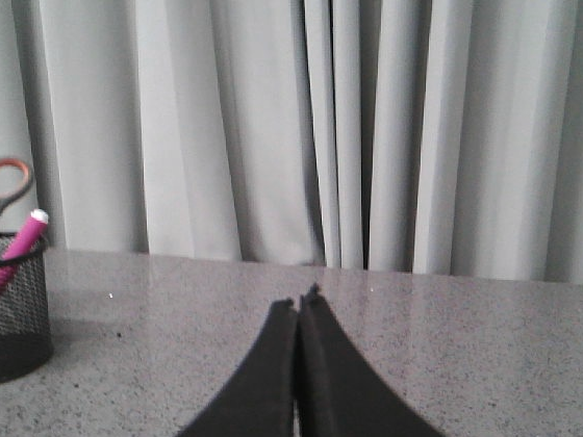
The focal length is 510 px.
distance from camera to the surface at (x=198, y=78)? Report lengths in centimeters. ~64.3 centimeters
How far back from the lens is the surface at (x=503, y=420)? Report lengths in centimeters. ~36.1 centimeters
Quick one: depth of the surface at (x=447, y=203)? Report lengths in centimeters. ~64.7 centimeters
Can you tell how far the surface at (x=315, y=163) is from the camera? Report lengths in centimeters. ~68.6 centimeters
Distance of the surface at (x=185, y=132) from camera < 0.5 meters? no
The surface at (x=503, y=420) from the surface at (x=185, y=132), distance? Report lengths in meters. ~0.483 meters
